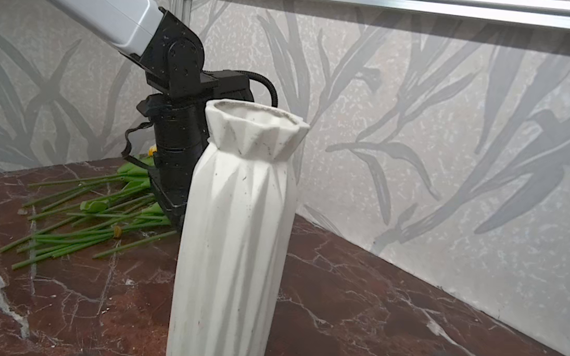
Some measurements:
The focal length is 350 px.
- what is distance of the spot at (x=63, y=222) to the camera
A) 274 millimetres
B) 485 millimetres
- B)
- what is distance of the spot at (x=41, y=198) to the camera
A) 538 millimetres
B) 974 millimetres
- A)
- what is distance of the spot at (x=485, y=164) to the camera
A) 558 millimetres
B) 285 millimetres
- A)
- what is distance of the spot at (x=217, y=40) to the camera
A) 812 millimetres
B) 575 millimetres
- A)
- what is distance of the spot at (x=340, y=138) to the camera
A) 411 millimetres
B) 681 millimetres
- B)
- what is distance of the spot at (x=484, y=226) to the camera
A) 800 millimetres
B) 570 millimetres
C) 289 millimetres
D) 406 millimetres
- B)
